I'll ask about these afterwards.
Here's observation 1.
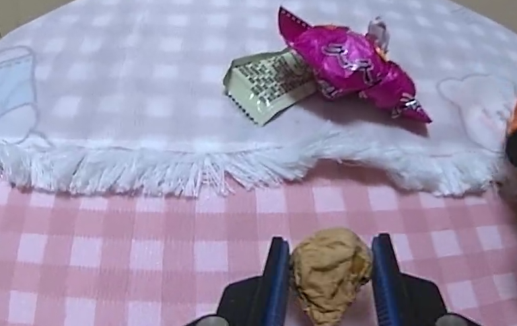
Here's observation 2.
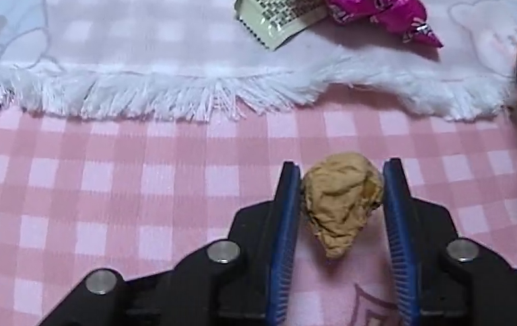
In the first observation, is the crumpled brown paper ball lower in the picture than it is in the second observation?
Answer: yes
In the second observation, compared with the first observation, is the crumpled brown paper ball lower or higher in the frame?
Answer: higher
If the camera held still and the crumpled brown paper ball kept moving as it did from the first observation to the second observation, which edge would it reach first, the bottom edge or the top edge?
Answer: the top edge
